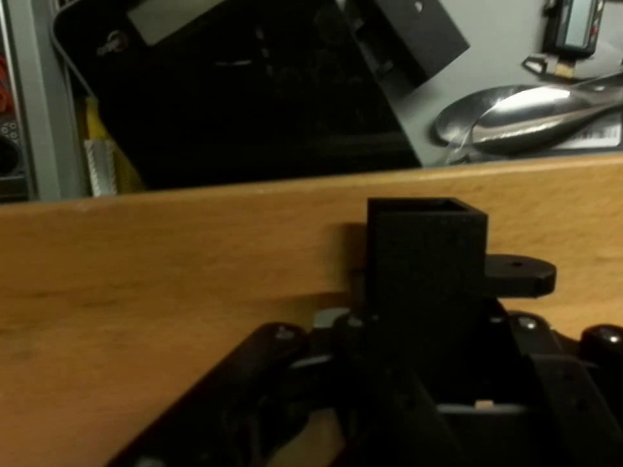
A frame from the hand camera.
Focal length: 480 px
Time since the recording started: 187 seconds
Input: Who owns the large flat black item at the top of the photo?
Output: Can't tell from the photo.
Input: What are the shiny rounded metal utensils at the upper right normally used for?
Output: They look like spoons, which are normally used for eating, serving or stirring food.
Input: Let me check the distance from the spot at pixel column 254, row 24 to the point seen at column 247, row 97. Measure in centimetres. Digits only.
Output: 4.1
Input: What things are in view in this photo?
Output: There is a wooden edge or board, black gripper parts, a large flat black item, shiny metal utensils, and a small device with a display, on or near a grey surface.
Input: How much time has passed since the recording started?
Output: 187 seconds have passed since the recording started.
